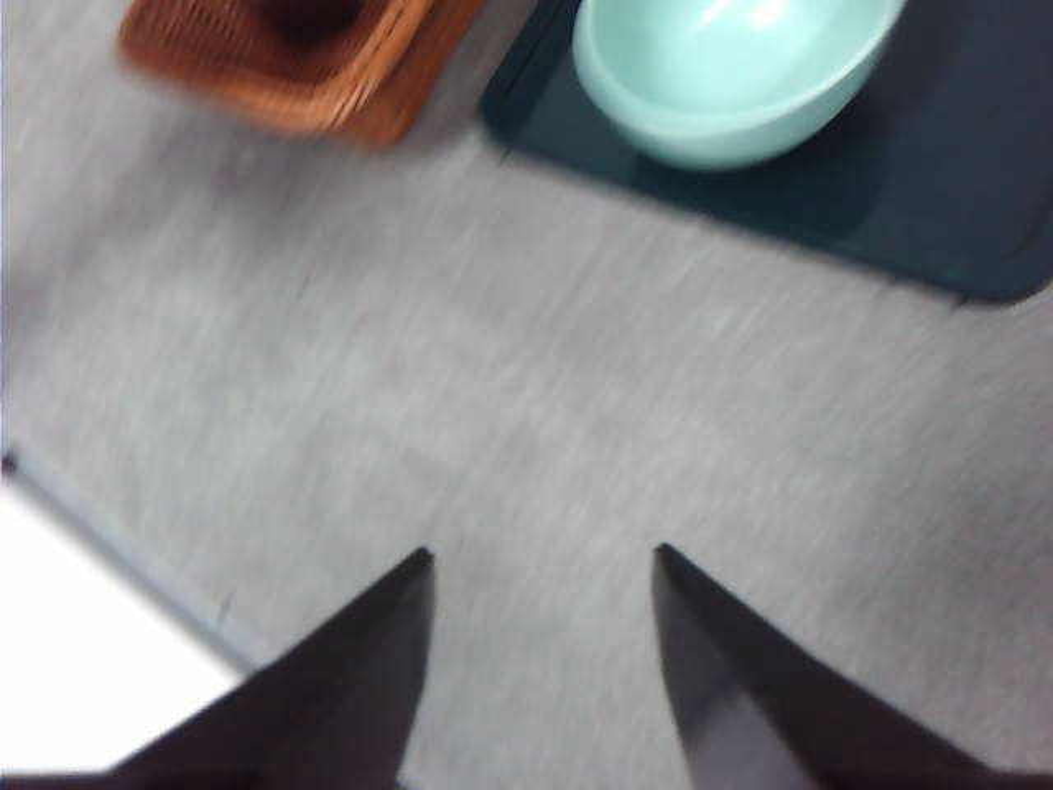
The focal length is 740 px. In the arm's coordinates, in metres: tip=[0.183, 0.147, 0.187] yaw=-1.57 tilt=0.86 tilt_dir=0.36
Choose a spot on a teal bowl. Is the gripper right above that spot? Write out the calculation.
Teal bowl: pixel (711, 83)
Spot straight below the gripper: (716, 655)
Offset right in the image ≈ 0.024 m
Offset up in the image ≈ 0.242 m
Image right, in the arm's axes = (cos(yaw), sin(yaw)) = (cos(-1.57), sin(-1.57)) = (0.001, -1.000)
Image up, in the arm's axes = (-sin(yaw), cos(yaw)) = (1.000, 0.001)
Move = offset right × image right + offset up × image up = 0.024 × (0.001, -1.000) + 0.242 × (1.000, 0.001) = (0.242, -0.024) m
Target = tip + move = (0.183, 0.147) + (0.242, -0.024) = (0.425, 0.123) m
Length of the move = √(0.242² + (-0.024)²) = 0.243 m
Lined up (within 0.02 m)? 0.243 ≥ 0.02, so no
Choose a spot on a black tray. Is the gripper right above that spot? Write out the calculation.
Black tray: pixel (927, 185)
Spot straight below the gripper: (716, 655)
Offset right in the image ≈ 0.099 m
Offset up in the image ≈ 0.171 m
Image right, in the arm's axes = (cos(yaw), sin(yaw)) = (cos(-1.57), sin(-1.57)) = (0.001, -1.000)
Image up, in the arm's axes = (-sin(yaw), cos(yaw)) = (1.000, 0.001)
Move = offset right × image right + offset up × image up = 0.099 × (0.001, -1.000) + 0.171 × (1.000, 0.001) = (0.171, -0.099) m
Target = tip + move = (0.183, 0.147) + (0.171, -0.099) = (0.354, 0.048) m
Length of the move = √(0.171² + (-0.099)²) = 0.198 m
Lined up (within 0.02 m)? 0.198 ≥ 0.02, so no
